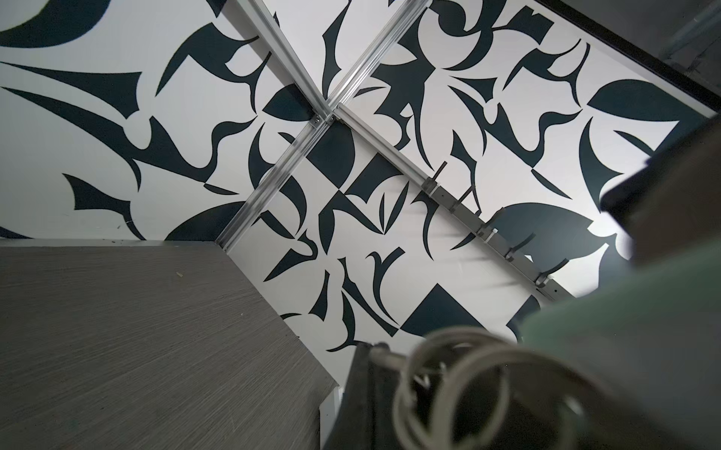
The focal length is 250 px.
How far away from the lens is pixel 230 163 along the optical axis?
1.776 feet

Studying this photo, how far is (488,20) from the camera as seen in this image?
0.64 metres

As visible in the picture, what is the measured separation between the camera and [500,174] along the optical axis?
1.947 ft

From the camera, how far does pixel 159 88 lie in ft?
1.17

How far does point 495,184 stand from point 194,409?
0.65 metres

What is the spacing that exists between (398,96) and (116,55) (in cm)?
52.8

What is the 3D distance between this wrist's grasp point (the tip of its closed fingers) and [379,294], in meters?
0.53

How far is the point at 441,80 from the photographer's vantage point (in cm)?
63.8

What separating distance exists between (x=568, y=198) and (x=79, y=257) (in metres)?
0.88

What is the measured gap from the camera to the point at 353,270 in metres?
0.63

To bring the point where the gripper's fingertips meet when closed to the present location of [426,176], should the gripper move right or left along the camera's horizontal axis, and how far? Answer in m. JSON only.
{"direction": "right", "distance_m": 0.135}

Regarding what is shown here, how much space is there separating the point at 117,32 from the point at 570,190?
0.81 m

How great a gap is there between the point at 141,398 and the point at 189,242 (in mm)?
353

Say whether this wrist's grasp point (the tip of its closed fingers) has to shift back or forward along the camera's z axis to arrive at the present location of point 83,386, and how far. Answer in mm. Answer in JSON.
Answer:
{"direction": "forward", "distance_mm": 156}

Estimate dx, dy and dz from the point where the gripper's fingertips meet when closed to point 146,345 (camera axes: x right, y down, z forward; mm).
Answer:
(-284, 105, 227)

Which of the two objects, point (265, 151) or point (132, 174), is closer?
point (132, 174)

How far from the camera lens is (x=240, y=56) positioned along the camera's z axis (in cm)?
41.4

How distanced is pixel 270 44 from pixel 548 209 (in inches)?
25.07

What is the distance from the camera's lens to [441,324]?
0.58 m

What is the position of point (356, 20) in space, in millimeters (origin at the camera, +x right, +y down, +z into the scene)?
(-29, -402, 557)

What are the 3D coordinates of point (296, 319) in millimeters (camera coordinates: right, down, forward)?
(-185, 247, 638)

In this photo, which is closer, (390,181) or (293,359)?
(293,359)

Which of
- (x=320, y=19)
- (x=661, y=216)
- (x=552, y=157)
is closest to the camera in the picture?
(x=661, y=216)

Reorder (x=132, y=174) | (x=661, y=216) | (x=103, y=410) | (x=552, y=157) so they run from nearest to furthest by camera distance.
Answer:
(x=661, y=216) < (x=103, y=410) < (x=132, y=174) < (x=552, y=157)

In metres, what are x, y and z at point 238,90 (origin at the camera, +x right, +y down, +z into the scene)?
(-0.235, -0.208, 0.450)

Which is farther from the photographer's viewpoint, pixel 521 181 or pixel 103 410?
pixel 521 181

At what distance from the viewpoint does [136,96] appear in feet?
1.12
